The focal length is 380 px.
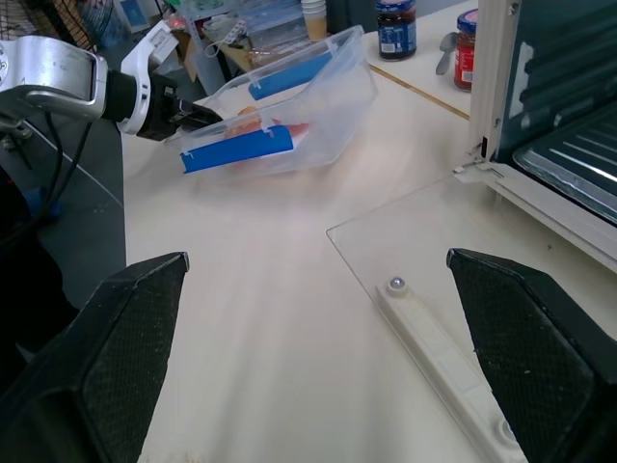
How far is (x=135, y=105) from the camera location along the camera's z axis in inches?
14.83

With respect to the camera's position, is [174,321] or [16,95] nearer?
[174,321]

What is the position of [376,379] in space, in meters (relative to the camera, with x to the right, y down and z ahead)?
(0.045, 0.090, 0.227)

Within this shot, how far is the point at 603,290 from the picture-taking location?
0.232 meters

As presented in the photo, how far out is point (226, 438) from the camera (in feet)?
0.732

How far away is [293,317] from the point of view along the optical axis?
0.275 meters

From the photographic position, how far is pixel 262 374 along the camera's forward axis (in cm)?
24.8

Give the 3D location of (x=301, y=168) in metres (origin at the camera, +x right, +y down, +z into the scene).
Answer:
(0.000, -0.061, 0.386)

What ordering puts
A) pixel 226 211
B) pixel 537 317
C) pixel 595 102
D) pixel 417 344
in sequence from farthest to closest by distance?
1. pixel 226 211
2. pixel 595 102
3. pixel 417 344
4. pixel 537 317

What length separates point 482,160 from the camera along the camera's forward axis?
0.308m

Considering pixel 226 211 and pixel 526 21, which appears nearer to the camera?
pixel 526 21

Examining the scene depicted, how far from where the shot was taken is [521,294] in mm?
72

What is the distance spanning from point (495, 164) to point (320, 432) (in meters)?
0.235

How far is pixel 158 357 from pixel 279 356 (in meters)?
0.184

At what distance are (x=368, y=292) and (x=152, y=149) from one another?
1.313ft

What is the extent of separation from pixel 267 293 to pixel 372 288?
8.1 cm

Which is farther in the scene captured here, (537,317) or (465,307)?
(465,307)

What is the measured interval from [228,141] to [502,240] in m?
0.246

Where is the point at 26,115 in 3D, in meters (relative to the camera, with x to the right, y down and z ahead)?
(-0.250, -0.103, 0.347)

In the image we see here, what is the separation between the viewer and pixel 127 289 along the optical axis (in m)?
0.072

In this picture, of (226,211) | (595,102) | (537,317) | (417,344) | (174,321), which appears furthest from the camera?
(226,211)

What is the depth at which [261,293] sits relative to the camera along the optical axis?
29.9cm

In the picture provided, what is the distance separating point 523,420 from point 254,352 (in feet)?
0.695
